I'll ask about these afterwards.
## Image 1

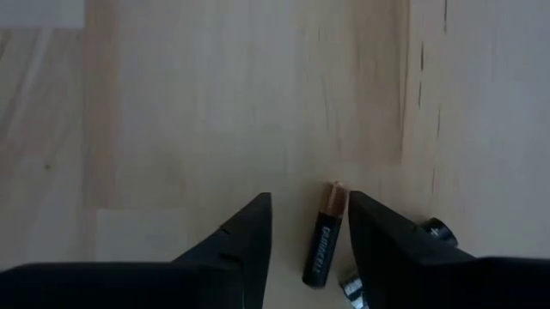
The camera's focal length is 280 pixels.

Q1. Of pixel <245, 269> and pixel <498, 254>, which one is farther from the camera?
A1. It's pixel <498, 254>.

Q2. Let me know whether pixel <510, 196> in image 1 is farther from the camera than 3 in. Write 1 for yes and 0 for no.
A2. 1

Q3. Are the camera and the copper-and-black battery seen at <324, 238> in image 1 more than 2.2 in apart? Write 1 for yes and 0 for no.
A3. 1

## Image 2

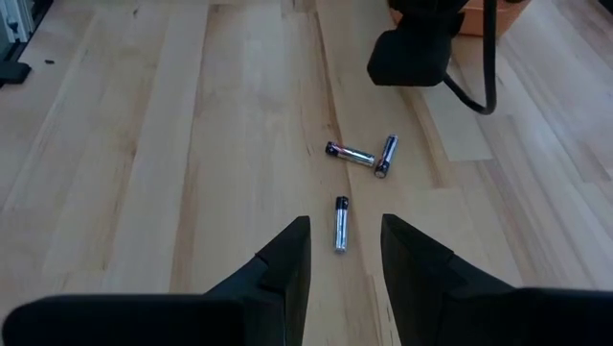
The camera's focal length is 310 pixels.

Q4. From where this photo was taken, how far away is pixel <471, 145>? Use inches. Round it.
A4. Depth: 11 in.

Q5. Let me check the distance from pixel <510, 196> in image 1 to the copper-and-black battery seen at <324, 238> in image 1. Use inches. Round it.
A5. I get 3 in.

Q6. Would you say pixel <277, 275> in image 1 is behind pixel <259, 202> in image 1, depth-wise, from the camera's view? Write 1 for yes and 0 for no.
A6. 1

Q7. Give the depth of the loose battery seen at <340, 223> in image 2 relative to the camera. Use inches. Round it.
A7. 9 in, roughly.

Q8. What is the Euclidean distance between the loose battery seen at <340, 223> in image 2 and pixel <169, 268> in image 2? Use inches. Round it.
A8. Close to 5 in.

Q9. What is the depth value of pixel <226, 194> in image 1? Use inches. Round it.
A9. It's about 5 in away.

